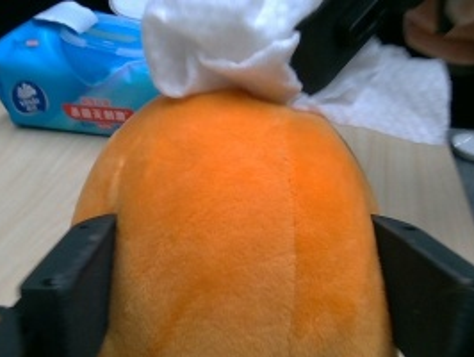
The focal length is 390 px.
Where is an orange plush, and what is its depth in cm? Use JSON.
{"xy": [250, 343], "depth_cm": 7.1}
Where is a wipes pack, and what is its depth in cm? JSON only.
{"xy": [73, 84], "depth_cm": 30.1}
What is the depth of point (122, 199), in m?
0.09
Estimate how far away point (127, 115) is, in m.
0.30
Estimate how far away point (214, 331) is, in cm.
7.2
